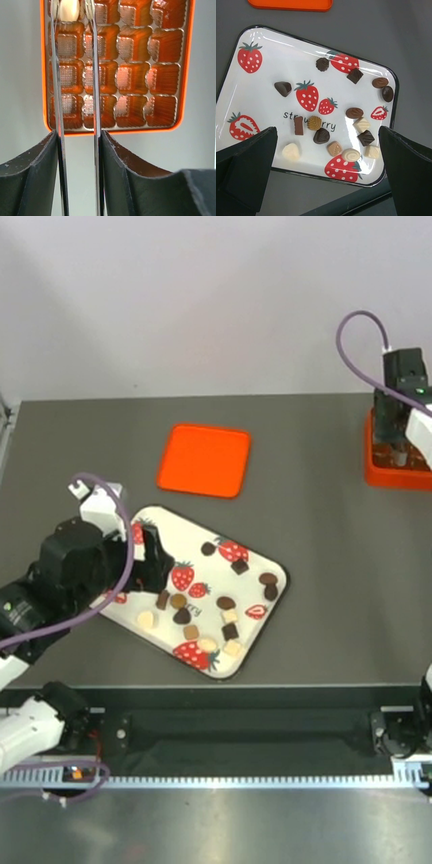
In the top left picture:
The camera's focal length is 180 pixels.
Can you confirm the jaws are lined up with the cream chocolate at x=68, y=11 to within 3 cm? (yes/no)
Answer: no
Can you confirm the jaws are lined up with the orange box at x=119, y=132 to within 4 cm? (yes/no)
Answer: no
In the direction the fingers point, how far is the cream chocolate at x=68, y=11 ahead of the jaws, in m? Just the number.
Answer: 0.140
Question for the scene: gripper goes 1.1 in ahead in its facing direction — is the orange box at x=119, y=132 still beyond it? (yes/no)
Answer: yes
